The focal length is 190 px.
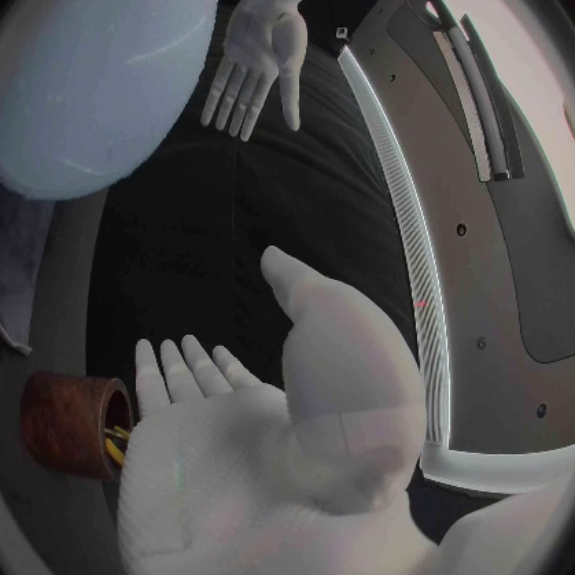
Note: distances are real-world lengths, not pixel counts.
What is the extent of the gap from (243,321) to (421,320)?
1313mm

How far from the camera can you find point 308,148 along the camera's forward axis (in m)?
1.023

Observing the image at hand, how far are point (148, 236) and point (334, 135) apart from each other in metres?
1.344

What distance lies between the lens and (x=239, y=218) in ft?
2.303

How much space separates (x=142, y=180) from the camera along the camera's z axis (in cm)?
52.7

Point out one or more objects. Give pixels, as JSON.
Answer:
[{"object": "brown cup", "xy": [74, 427]}]

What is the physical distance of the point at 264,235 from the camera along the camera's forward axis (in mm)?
748

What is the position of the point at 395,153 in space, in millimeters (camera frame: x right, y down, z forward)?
(965, -953, 1323)

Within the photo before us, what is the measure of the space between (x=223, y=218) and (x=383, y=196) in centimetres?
132.7

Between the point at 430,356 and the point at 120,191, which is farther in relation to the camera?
the point at 430,356

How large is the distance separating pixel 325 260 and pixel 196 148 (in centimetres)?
73.2

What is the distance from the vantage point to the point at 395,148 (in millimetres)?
1320

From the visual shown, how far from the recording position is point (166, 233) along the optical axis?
1.801 ft

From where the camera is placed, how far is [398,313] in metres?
1.147

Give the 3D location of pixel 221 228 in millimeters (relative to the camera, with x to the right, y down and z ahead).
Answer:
(-246, -180, 656)

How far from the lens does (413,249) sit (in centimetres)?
126.6

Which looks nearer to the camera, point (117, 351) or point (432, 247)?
point (117, 351)

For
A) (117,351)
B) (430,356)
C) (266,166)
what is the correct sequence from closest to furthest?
(117,351) < (266,166) < (430,356)
